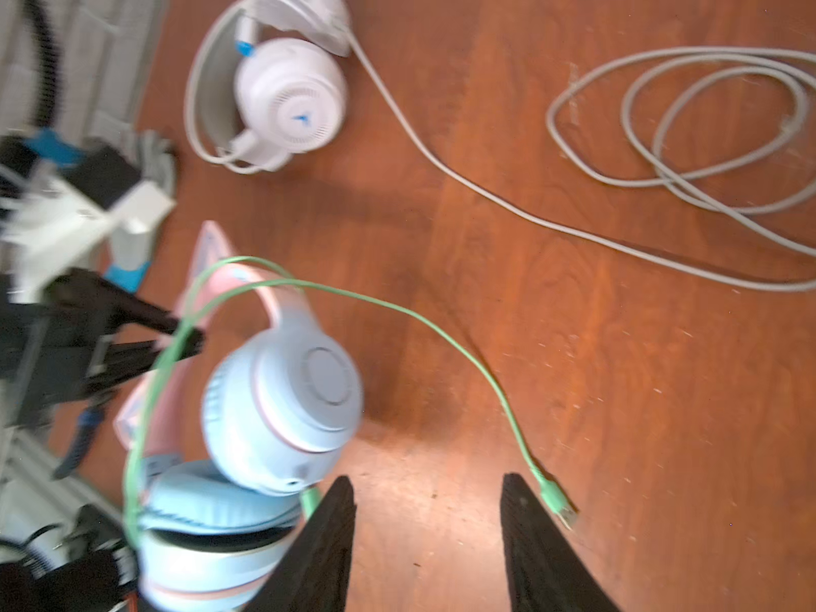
[request] How far is the white headphones @ (275, 81) laterally from where the fingertips are? Tell me briefly.
[reply] Should be 4.9 inches to the left.
[request] From the fingertips, how far forward (along the gripper axis) is the white headphones @ (275, 81)? Tell me briefly.
[reply] Roughly 11.0 inches ahead of the tips.
